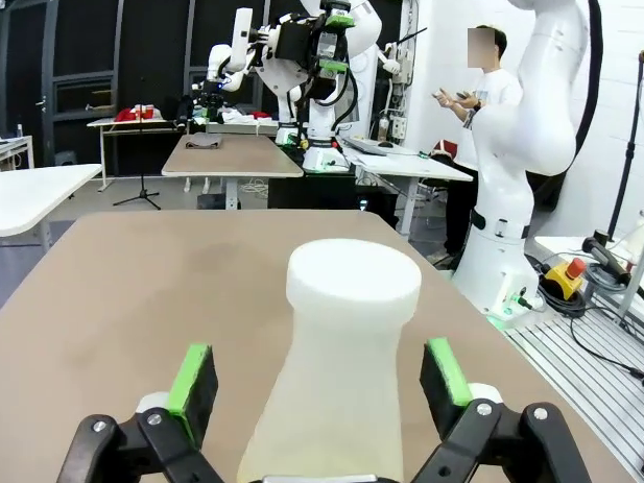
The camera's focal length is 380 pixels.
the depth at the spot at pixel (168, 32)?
Roughly 349.0 centimetres
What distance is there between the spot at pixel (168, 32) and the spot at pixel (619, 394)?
Roughly 453.9 centimetres
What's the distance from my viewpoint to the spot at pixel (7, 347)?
Roughly 27.4 centimetres
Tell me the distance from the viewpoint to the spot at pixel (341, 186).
Roughly 184.6 centimetres
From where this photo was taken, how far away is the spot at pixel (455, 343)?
Roughly 37.6 centimetres
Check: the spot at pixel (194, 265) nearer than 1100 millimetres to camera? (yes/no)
Yes
